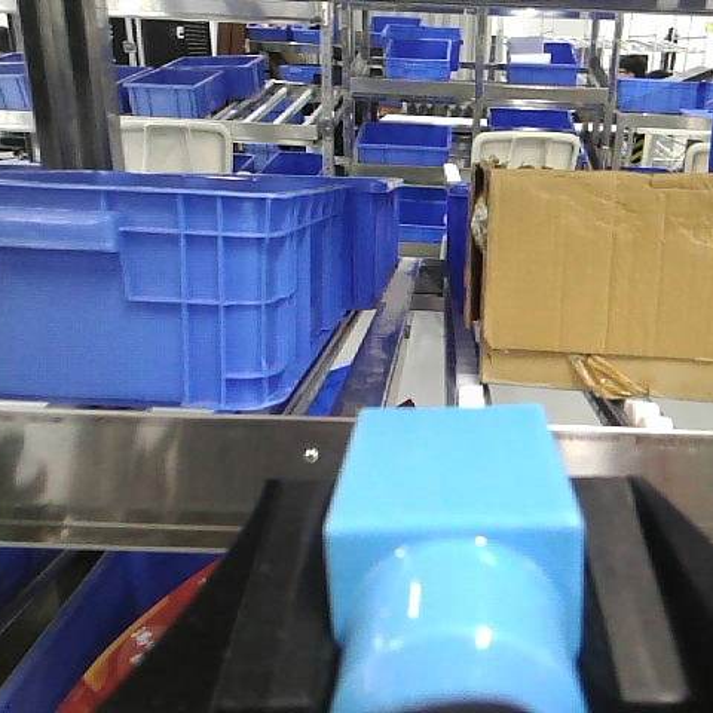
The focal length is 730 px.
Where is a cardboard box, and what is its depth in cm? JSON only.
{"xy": [667, 274], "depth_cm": 59.3}
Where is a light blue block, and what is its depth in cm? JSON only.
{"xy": [455, 507], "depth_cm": 8.6}
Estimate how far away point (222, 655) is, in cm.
7.4
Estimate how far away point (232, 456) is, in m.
0.47
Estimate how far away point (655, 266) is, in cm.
59.3
